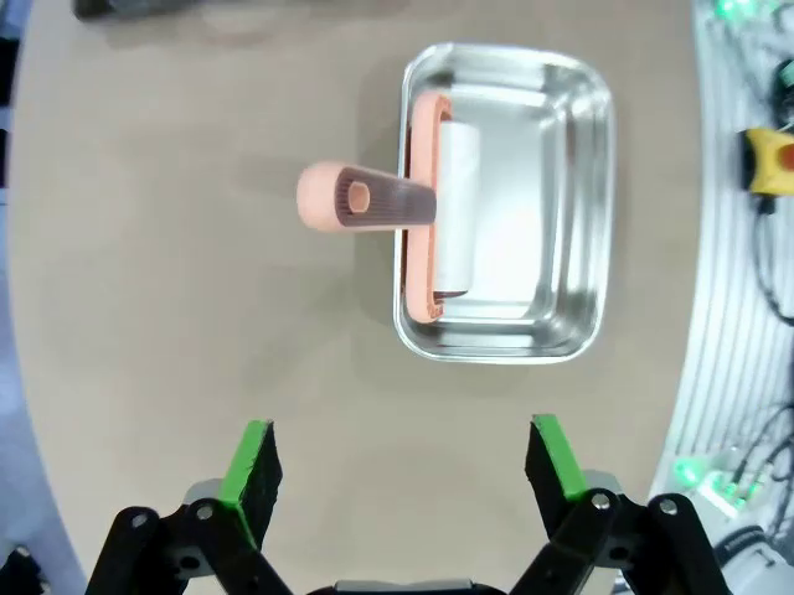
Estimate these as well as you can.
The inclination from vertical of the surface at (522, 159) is 90°.
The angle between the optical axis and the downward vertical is 10°.
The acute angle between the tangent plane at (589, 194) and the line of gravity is 3°.
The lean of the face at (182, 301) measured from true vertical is 90°.
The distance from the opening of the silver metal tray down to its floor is 0.058 m.
